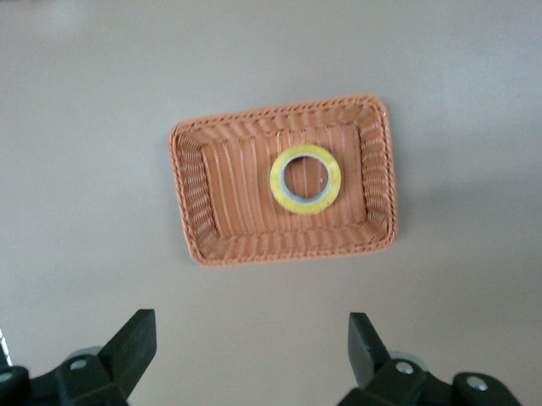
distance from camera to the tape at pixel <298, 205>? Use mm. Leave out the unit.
538
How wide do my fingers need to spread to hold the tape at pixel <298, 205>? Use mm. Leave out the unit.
112
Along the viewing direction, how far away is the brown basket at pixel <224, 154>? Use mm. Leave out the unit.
579
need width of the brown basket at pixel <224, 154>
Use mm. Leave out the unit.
245
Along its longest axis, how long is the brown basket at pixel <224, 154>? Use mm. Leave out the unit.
345
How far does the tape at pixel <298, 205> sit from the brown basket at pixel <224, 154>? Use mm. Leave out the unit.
161
